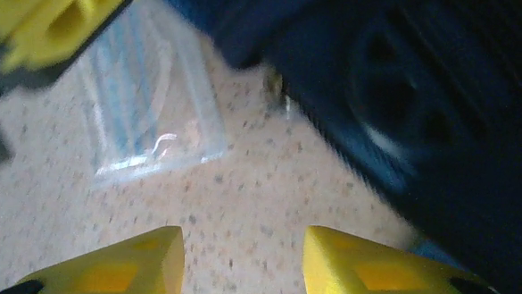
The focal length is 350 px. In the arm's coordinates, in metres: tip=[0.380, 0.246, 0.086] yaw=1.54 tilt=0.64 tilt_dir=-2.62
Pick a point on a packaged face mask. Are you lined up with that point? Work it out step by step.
Packaged face mask: at (144, 111)
Spot straight below the gripper: (300, 199)
Offset right in the image ≈ -0.086 m
Offset up in the image ≈ 0.044 m
Image right, in the arm's axes = (cos(yaw), sin(yaw)) = (cos(1.54), sin(1.54)) = (0.031, 1.000)
Image up, in the arm's axes = (-sin(yaw), cos(yaw)) = (-1.000, 0.031)
Move = offset right × image right + offset up × image up = -0.086 × (0.031, 1.000) + 0.044 × (-1.000, 0.031) = (-0.047, -0.085) m
Target = tip + move = (0.380, 0.246) + (-0.047, -0.085) = (0.333, 0.161) m
Distance to move = √((-0.047)² + (-0.085)²) = 0.097 m
Lined up (within 0.02 m)? 0.097 ≥ 0.02, so no
